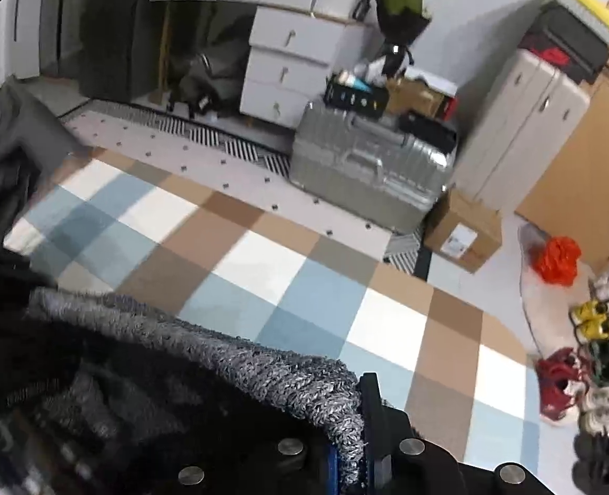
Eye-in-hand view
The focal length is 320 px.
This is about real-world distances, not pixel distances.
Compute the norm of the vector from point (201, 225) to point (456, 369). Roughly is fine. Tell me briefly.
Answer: I get 264 mm.
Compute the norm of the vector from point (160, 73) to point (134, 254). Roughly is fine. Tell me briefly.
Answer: I get 1494 mm.
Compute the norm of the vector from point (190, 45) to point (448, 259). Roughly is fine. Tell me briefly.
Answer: I get 1620 mm.
